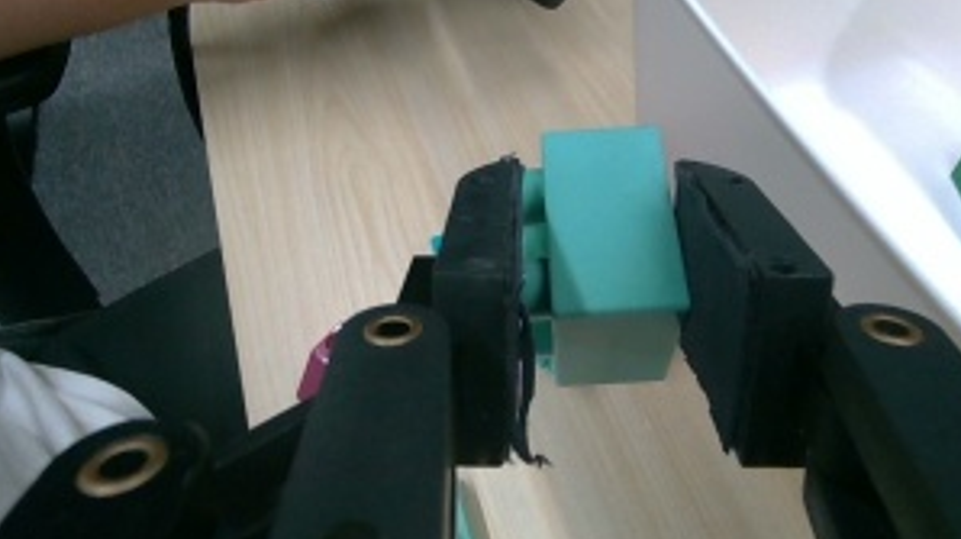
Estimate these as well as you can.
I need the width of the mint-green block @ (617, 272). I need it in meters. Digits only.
0.018
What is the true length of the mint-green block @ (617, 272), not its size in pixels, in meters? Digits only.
0.040
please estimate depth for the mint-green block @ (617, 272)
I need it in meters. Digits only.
0.095
